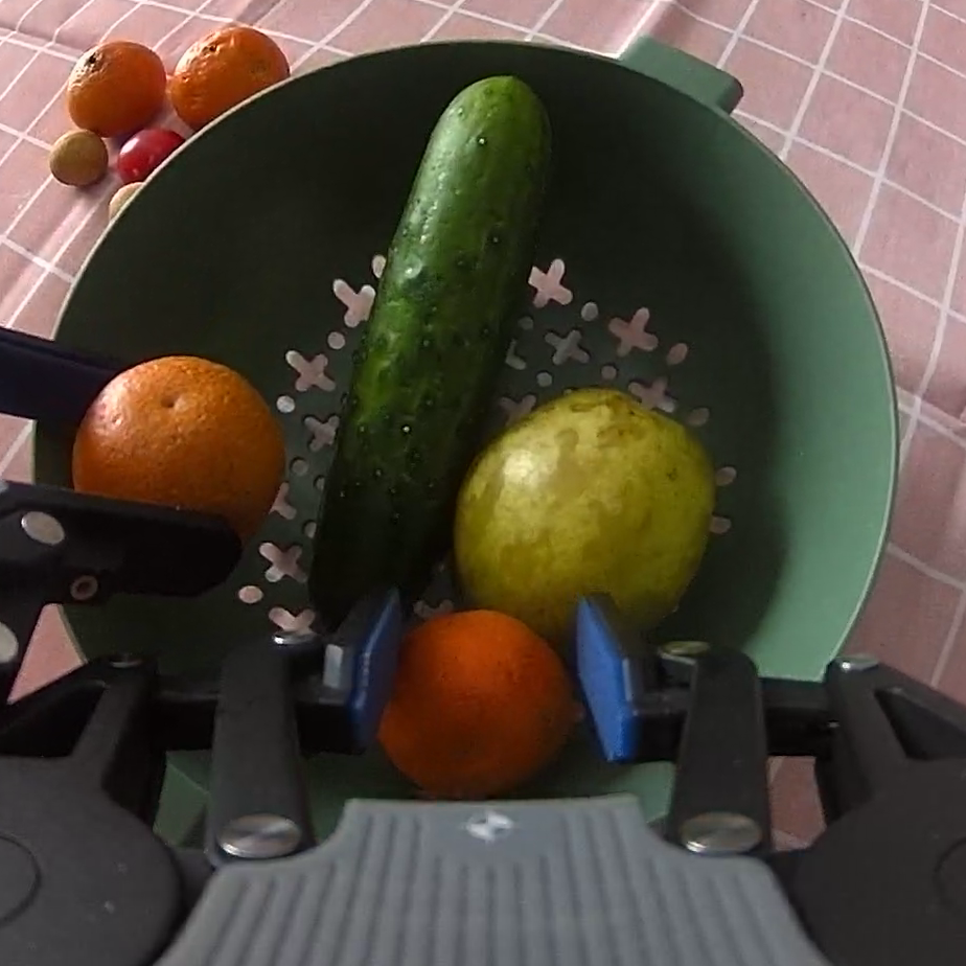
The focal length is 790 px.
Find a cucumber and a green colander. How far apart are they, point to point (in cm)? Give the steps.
Cucumber: at (460, 255), depth ~ 18.1 cm
Green colander: at (692, 278), depth ~ 21.3 cm
Difference across the image ~ 6.3 cm
Depth difference = 21.3 - 18.1 = 3.2 cm
Distance = sqrt(difference across the image**2 + depth difference**2) = sqrt(6.3**2 + 3.2**2) = 7.1 cm
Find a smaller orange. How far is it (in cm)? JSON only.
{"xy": [228, 66], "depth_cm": 25.3}
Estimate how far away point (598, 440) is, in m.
0.173
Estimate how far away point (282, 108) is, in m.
0.192
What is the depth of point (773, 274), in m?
0.187
